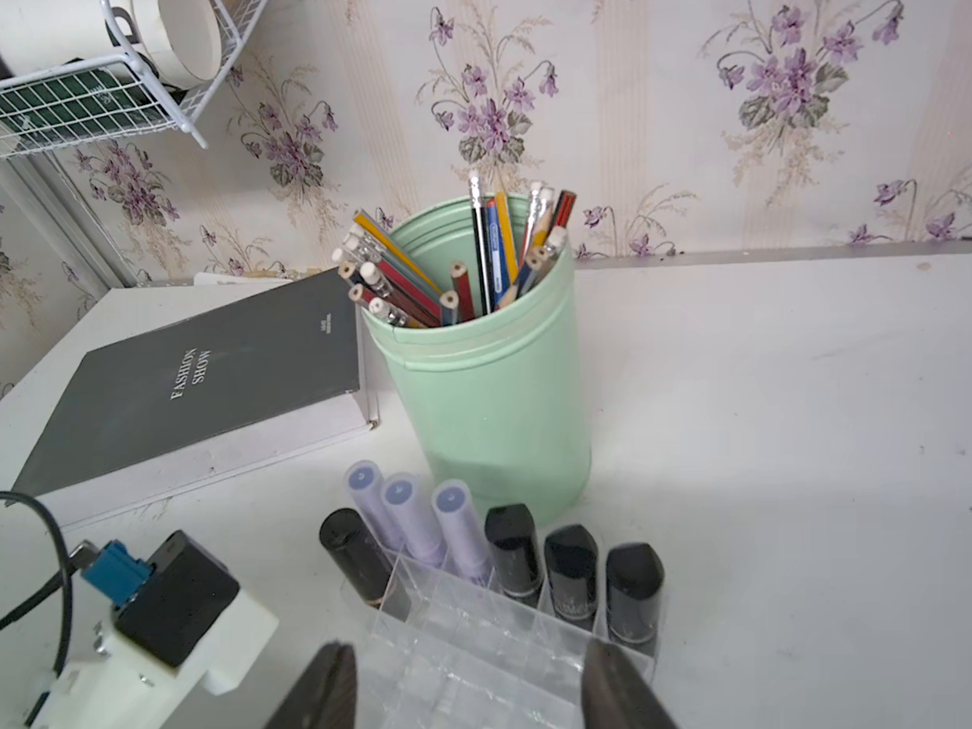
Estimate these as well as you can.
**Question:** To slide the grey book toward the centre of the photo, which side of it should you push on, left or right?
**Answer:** left

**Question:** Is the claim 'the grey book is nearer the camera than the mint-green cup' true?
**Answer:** no

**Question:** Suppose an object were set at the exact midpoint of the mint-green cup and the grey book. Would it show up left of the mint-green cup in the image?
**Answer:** yes

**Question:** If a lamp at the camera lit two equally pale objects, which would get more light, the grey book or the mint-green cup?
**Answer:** the mint-green cup

